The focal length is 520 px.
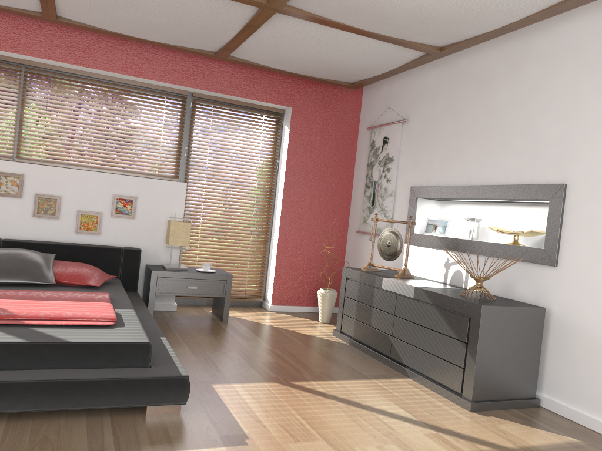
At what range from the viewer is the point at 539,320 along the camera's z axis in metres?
3.15

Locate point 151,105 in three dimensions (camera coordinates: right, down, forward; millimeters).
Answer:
(-1434, -1157, 5016)

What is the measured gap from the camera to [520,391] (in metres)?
3.12

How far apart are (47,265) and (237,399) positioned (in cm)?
195

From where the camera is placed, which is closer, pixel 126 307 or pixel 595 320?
pixel 595 320

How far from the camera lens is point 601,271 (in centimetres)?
293

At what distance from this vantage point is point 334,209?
5588 millimetres

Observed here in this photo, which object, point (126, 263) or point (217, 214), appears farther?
point (217, 214)

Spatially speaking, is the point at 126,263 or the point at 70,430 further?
the point at 126,263

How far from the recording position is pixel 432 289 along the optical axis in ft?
11.4

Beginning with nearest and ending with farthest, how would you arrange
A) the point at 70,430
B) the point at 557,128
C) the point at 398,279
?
the point at 70,430, the point at 557,128, the point at 398,279

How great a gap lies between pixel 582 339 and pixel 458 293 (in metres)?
0.76

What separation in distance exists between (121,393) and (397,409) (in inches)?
57.5

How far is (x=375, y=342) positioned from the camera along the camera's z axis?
3.94 meters

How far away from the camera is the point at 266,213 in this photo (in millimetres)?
5522

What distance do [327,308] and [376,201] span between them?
3.81 ft

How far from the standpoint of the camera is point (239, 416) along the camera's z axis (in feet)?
8.32

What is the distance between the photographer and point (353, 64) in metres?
4.42

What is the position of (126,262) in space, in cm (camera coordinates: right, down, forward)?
(-151, 32, 450)

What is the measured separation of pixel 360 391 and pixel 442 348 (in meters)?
0.59

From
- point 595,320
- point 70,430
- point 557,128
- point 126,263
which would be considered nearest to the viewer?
point 70,430

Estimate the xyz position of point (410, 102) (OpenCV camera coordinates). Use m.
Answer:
(1.01, -1.14, 4.81)

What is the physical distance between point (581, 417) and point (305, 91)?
3.79 meters
